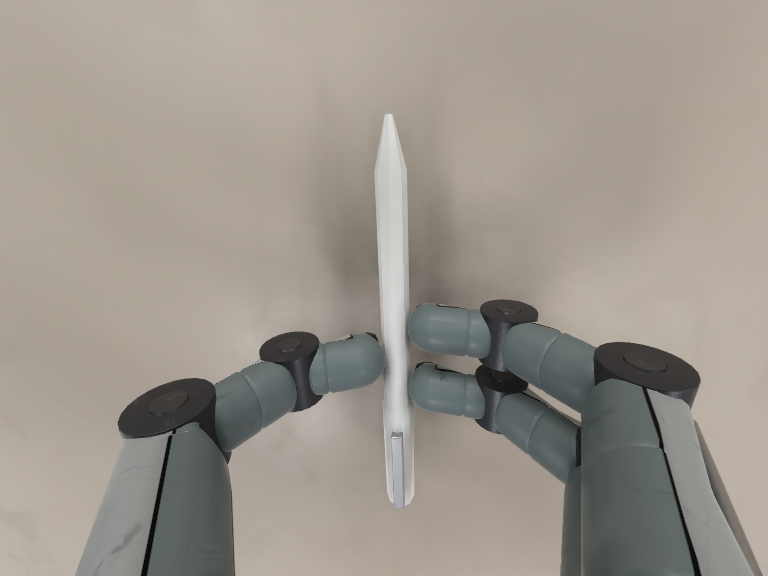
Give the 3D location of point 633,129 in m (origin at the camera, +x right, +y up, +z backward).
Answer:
(0.083, 0.052, -0.109)

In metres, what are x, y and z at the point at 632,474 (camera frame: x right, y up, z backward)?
(0.034, -0.026, -0.045)

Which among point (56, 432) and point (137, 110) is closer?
point (137, 110)

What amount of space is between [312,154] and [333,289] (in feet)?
0.171

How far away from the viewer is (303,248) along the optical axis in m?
0.130

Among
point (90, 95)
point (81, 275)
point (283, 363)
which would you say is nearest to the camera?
point (283, 363)

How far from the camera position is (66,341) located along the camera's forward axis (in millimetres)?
154

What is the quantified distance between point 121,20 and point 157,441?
0.130 m

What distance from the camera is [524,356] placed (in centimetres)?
8.3

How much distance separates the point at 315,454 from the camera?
0.559 ft

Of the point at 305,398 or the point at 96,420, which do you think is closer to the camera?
the point at 305,398

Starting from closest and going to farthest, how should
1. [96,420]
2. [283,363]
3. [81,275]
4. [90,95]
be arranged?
[283,363]
[90,95]
[81,275]
[96,420]

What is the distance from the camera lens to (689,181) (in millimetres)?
113

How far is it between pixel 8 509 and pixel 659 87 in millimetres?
389

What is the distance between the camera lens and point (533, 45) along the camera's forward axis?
10.2 centimetres

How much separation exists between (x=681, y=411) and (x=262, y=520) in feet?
0.706

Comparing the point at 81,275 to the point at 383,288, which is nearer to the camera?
the point at 383,288

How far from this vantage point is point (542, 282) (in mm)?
130

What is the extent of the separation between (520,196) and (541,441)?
0.264ft

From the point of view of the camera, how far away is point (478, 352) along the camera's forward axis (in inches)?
3.74

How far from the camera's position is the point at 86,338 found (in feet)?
0.500

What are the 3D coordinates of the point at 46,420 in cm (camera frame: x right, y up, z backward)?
(-17.8, -7.0, -17.3)

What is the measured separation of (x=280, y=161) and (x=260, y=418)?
8.7cm
